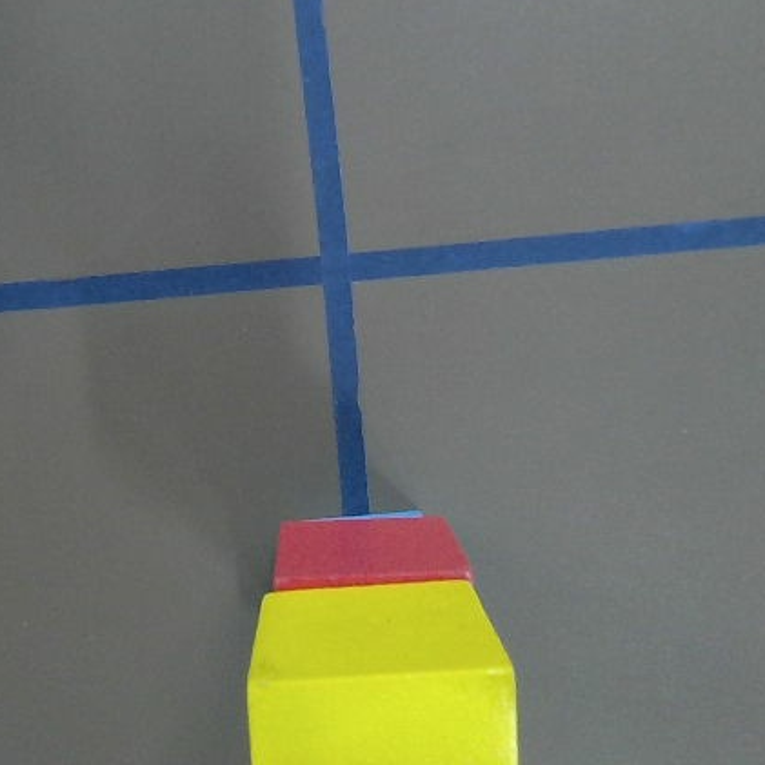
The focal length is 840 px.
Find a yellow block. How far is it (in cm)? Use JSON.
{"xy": [367, 675], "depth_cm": 18.3}
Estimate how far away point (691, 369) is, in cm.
30.3
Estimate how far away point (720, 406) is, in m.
0.30
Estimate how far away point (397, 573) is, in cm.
22.5
